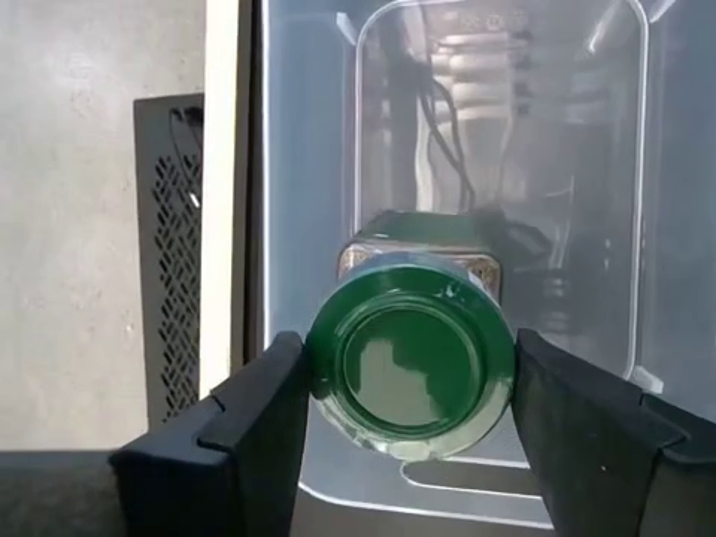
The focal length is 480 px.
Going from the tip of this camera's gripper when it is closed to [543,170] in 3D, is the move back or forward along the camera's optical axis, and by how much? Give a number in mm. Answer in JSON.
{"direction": "forward", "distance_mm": 82}

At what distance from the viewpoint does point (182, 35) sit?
1107 mm

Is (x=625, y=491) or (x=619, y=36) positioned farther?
(x=619, y=36)

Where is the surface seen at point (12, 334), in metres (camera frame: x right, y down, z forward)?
(-0.883, 0.170, 1.230)

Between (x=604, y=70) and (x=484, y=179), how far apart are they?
60mm

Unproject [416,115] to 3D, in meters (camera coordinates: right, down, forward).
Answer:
(0.025, -0.064, 0.202)

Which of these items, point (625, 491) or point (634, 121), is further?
point (634, 121)

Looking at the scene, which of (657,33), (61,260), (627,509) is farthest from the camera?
(61,260)

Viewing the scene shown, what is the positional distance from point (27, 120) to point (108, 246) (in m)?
0.393

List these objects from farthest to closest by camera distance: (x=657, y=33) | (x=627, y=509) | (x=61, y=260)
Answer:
(x=61, y=260) → (x=657, y=33) → (x=627, y=509)

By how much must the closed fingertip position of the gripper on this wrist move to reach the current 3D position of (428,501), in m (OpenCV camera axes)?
(0.020, 0.081, 0.099)

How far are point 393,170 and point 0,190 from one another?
4.557 ft

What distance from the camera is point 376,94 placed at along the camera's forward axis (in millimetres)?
205

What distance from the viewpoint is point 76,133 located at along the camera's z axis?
46.20 inches

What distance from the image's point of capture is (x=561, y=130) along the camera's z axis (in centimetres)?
18.9

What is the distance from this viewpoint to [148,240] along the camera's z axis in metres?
0.576

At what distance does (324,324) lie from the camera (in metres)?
0.098

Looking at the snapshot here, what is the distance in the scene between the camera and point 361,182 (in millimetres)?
208

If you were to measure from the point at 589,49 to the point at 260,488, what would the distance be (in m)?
0.194

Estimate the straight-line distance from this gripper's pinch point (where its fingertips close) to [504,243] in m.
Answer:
0.104

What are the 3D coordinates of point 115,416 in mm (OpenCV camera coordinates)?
(-590, 362, 1170)

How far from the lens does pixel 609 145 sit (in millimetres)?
186

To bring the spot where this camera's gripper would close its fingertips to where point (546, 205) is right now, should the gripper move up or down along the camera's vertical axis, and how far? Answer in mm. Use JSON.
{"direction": "up", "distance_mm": 46}

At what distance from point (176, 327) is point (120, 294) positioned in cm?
68.2

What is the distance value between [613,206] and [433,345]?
5.20 inches

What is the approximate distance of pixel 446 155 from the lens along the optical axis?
200mm

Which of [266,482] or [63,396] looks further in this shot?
[63,396]
